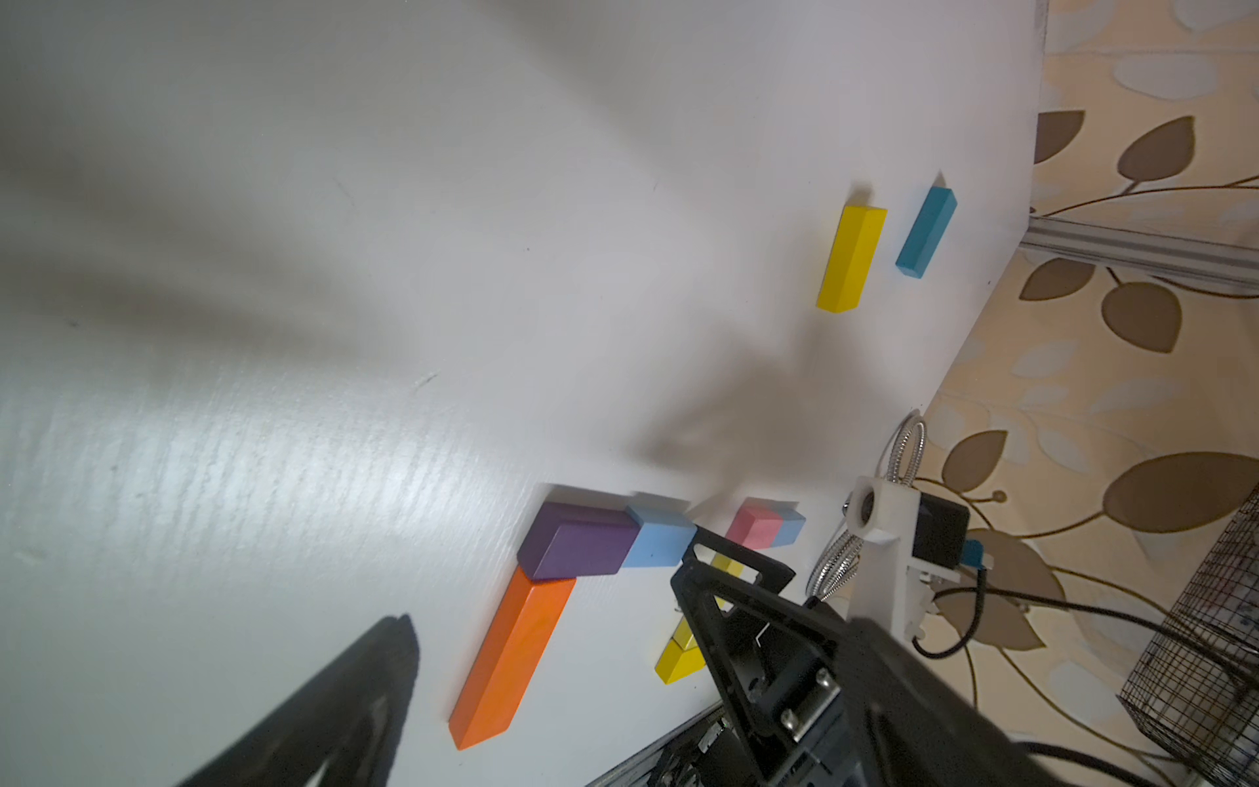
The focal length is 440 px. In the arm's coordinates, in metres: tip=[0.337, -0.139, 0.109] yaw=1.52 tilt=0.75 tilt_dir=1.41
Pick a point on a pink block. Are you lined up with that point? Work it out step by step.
Pink block: at (752, 528)
Where the gripper would land if lowered vertically: (449, 440)
Gap right in the picture ≈ 0.196 m
Gap up in the picture ≈ -0.168 m
Picture right, in the arm's axes = (cos(yaw), sin(yaw)) = (cos(1.52), sin(1.52)) = (0.051, 0.999)
Picture up, in the arm's axes = (-sin(yaw), cos(yaw)) = (-0.999, 0.051)
Move = gap right × picture right + gap up × picture up = 0.196 × (0.051, 0.999) + (-0.168) × (-0.999, 0.051) = (0.178, 0.187) m
New position = tip + move = (0.337, -0.139) + (0.178, 0.187) = (0.515, 0.048) m
Length of the move = √(0.178² + 0.187²) = 0.258 m
Lined up (within 0.02 m)? 0.258 ≥ 0.02, so no
